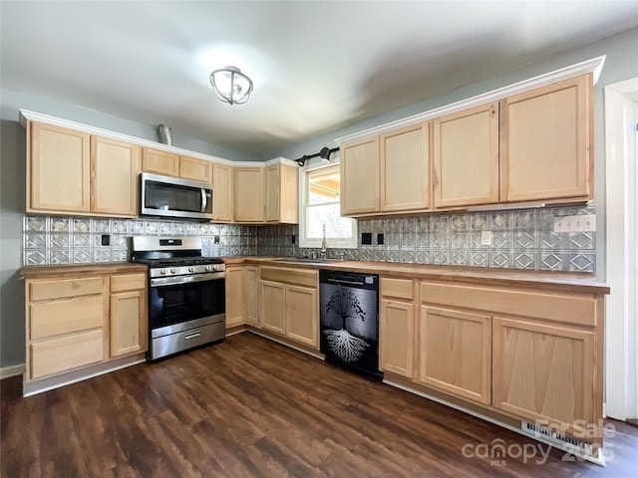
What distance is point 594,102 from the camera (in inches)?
73.1

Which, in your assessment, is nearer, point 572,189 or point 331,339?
point 572,189

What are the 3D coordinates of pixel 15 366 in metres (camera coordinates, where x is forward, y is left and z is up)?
(2.43, 2.72, -1.15)

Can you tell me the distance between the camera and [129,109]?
2.84 metres

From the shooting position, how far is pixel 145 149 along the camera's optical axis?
115 inches

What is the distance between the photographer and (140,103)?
272 centimetres

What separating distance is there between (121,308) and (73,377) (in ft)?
2.05

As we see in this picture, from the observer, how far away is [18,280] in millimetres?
2451

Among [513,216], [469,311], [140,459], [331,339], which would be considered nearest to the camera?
[140,459]

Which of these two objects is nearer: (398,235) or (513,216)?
(513,216)

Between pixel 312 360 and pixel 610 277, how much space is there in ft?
7.79

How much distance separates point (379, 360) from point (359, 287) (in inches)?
24.5

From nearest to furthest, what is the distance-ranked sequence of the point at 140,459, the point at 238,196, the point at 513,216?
the point at 140,459
the point at 513,216
the point at 238,196

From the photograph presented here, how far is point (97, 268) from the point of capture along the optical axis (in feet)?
7.84

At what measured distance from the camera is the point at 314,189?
3766 millimetres

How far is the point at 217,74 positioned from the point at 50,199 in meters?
1.83

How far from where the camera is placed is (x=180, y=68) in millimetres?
2146

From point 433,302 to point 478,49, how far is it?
1.85 meters

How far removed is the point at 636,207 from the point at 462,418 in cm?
180

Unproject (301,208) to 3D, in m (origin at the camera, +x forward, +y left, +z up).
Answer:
(3.80, 0.24, 0.42)

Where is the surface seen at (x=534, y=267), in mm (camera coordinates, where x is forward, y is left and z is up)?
(2043, -1621, -213)

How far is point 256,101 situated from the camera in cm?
270

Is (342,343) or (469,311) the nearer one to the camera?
(469,311)
